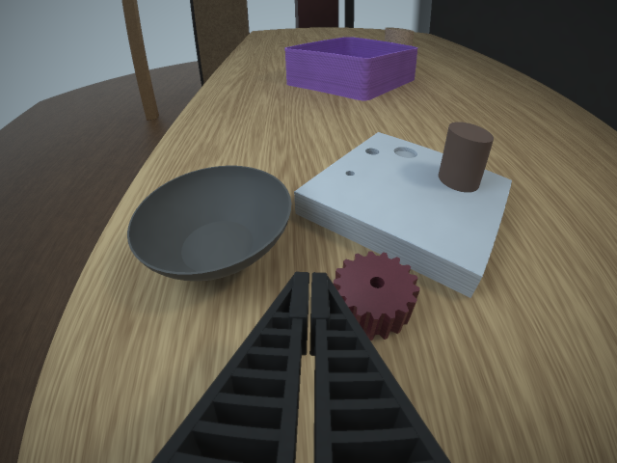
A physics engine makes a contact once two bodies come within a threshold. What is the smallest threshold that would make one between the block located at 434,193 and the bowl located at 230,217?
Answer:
0.016 meters
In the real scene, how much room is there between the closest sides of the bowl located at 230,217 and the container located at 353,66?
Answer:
0.275 meters
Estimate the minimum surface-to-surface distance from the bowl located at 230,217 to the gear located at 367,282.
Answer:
0.035 meters
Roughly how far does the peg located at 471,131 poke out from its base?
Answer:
0.042 meters
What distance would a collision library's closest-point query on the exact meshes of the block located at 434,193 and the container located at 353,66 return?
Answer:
0.158 meters
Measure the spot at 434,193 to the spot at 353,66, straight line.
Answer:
0.274 meters
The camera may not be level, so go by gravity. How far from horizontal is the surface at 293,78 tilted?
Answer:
90 degrees
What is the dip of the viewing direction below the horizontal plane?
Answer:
42 degrees
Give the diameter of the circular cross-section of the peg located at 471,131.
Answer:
0.035 meters
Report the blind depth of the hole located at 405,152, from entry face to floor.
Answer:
0.004 meters
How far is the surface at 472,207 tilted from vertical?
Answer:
90 degrees
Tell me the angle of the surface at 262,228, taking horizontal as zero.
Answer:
39 degrees
